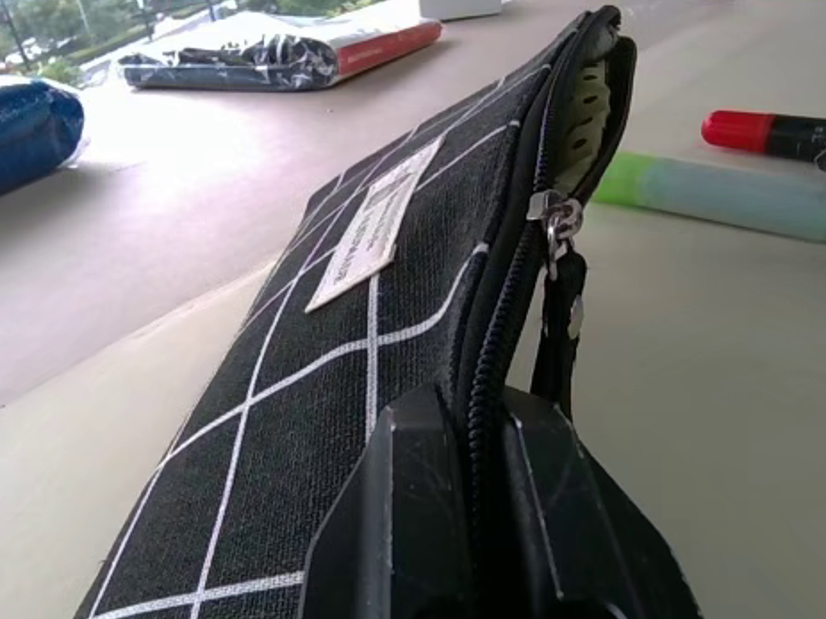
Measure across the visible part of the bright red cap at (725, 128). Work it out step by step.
Physical size ≈ 2.8 cm
Opposite edges: (701, 126), (767, 134)
Size in pixels = √((767 - 701)² + (134 - 126)²) = 66 px
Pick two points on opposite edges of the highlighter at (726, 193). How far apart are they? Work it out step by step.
Physical size ≈ 1.9 cm
Opposite edges: (721, 221), (731, 170)
Size in pixels = √((731 - 721)² + (221 - 170)²) = 52 px
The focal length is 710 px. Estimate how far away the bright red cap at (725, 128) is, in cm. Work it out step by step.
Distance = focal length · physical size / size in pixels = 710 · 2.8 / 66 = 30.1 cm
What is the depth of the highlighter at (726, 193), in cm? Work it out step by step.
Distance = focal length · physical size / size in pixels = 710 · 1.9 / 52 = 25.9 cm
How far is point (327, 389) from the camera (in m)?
0.127
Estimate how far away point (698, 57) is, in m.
0.429
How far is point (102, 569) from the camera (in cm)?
14.7
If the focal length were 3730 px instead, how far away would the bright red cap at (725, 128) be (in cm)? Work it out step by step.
Distance = focal length · physical size / size in pixels = 3730 · 2.8 / 66 = 158.2 cm
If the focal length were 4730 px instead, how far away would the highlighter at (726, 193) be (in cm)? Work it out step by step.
Distance = focal length · physical size / size in pixels = 4730 · 1.9 / 52 = 172.8 cm
